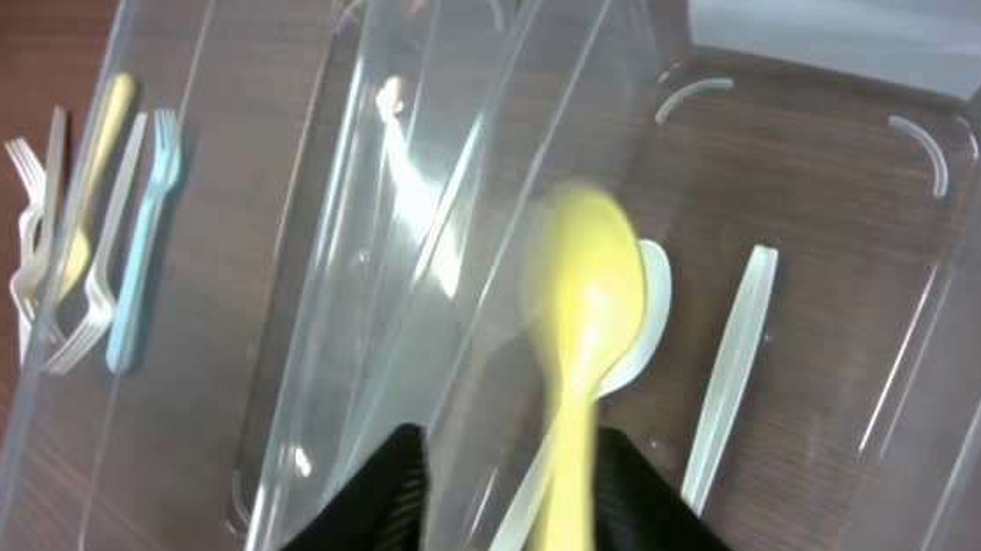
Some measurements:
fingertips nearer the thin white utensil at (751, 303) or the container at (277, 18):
The thin white utensil
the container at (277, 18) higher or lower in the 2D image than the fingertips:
Higher
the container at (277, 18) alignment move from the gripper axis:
Left: 139 mm, up: 52 mm
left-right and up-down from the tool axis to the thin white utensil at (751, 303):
Right: 84 mm, down: 31 mm
